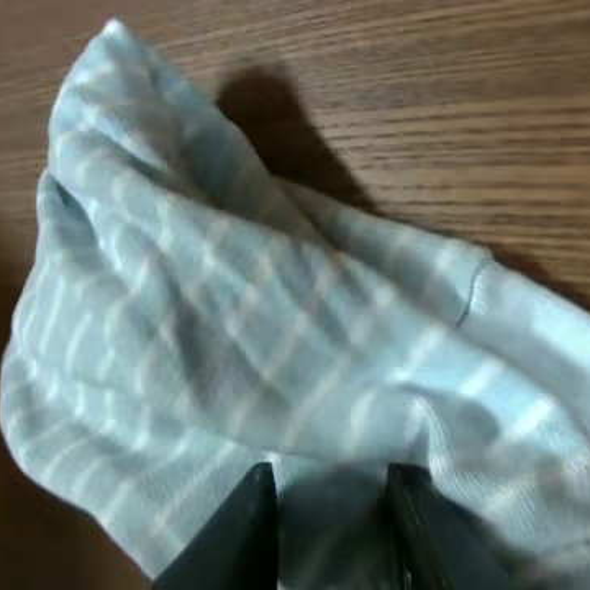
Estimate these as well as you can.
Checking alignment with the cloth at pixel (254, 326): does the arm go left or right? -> Left.
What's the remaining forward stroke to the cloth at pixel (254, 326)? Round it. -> ~2 centimeters.
